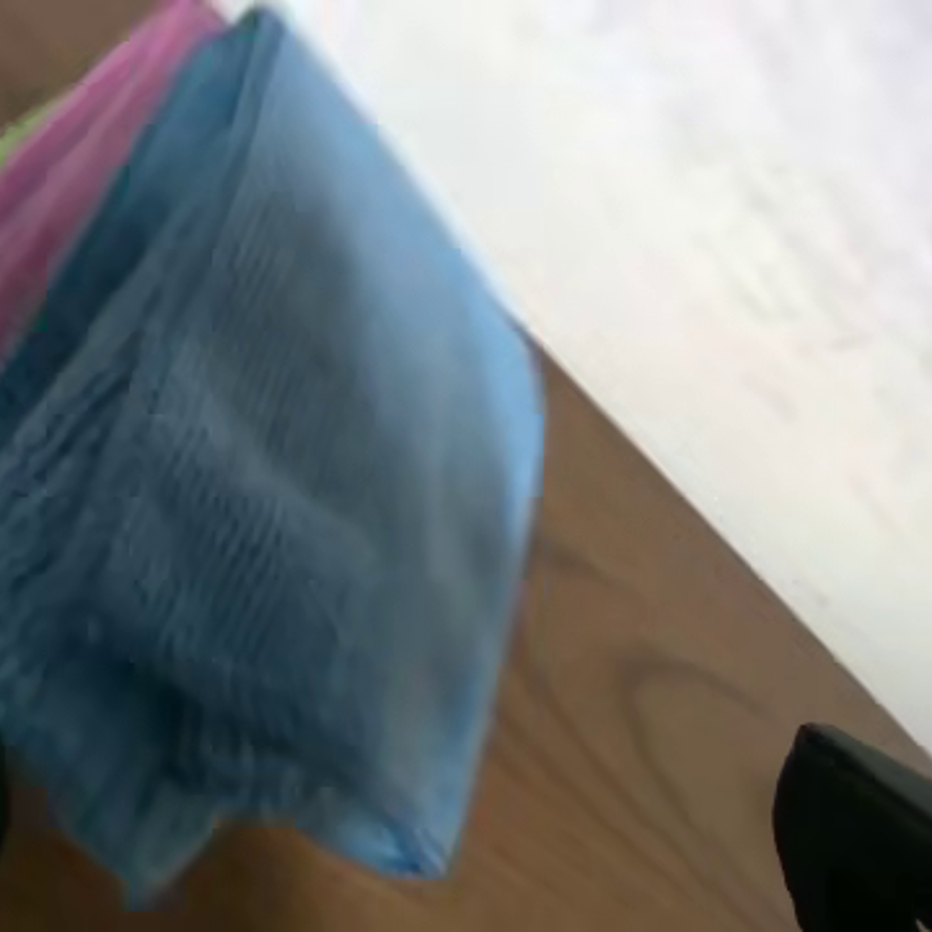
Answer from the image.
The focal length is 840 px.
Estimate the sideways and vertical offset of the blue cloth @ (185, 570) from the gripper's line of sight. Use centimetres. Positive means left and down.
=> [3.0, -0.1]
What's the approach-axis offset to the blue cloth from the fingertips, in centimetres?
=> 3.9
